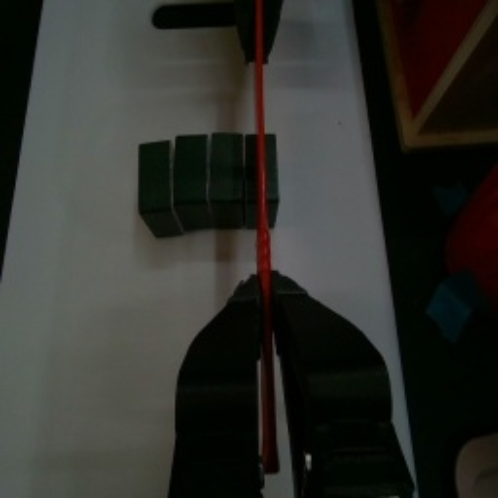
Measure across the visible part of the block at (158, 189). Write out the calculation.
Actual size ≈ 2.1 cm
Endpoints: (138, 192), (171, 188)
Size in pixels = √((171 - 138)² + (192 - 188)²) = 33 px
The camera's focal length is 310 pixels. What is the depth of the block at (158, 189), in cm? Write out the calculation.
Distance from the camera = focal length · actual size / size in pixels = 310 · 2.1 / 33 = 19.7 cm
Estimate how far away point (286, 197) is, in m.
0.231
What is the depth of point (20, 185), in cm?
23.0
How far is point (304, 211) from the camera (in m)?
0.228
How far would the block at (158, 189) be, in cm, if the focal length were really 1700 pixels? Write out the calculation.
Distance from the camera = focal length · actual size / size in pixels = 1700 · 2.1 / 33 = 108.2 cm
